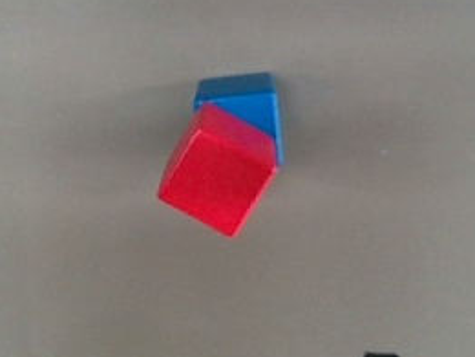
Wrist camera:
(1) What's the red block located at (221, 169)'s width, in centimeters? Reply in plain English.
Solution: Measured across, the red block located at (221, 169) comes to 5.3 cm.
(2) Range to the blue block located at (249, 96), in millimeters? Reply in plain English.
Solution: The blue block located at (249, 96) lies at roughly 423 mm from the camera.
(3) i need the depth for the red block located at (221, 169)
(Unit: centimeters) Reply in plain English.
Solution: In camera coordinates, the red block located at (221, 169) has a depth of 38.7 cm.
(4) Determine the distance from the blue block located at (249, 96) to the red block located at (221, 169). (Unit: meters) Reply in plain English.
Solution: A straight line from the blue block located at (249, 96) to the red block located at (221, 169) would be 0.057 m long.
